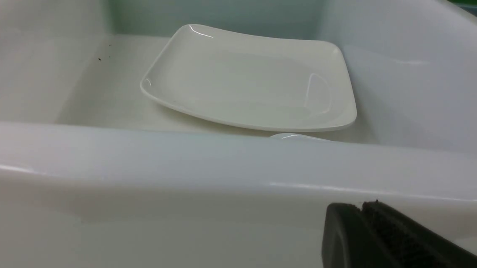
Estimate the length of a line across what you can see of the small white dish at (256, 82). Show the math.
True size ≈ 24.7 cm
Opposite edges: (151, 67), (353, 93)
Size in pixels = sqrt((353 - 151)^2 + (93 - 67)^2) = 204 px
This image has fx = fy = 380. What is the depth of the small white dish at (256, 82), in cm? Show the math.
Depth = focal length * true size / size in pixels = 380 * 24.7 / 204 = 46.0 cm
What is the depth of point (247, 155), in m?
0.14
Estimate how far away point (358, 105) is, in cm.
44.7
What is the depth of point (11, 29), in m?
0.31
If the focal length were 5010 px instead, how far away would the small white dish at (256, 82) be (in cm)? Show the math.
Depth = focal length * true size / size in pixels = 5010 * 24.7 / 204 = 606.6 cm
